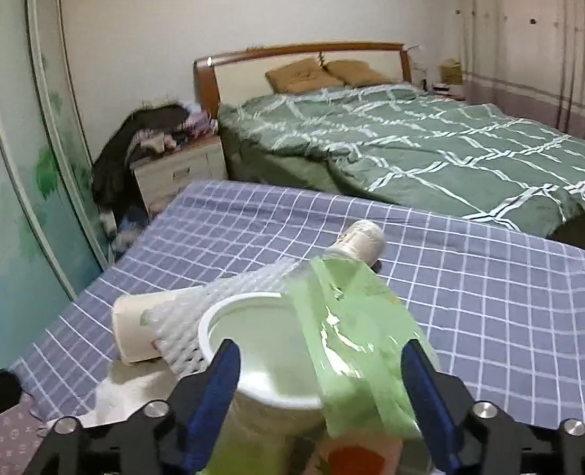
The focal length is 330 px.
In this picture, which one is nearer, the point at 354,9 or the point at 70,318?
the point at 70,318

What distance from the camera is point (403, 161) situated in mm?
1089

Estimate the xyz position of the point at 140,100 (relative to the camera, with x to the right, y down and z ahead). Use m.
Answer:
(-1.070, -0.965, 1.951)

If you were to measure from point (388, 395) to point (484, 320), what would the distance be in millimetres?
191

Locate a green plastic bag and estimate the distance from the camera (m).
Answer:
(360,343), 0.154 m

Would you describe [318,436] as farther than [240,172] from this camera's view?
No

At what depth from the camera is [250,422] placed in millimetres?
153

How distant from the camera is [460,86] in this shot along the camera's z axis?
2794 mm

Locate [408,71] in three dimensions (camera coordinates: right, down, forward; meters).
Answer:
(1.072, -1.620, 2.693)

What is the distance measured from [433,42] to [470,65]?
46.7 cm

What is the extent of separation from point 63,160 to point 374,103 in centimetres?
185.6

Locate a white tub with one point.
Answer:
(264, 359)

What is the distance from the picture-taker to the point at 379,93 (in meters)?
2.14

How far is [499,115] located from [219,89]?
6.315ft

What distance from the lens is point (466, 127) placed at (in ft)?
4.81

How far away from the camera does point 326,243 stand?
405 millimetres

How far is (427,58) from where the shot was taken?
2789mm

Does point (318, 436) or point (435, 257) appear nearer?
point (318, 436)

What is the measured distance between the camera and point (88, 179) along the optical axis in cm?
178.5
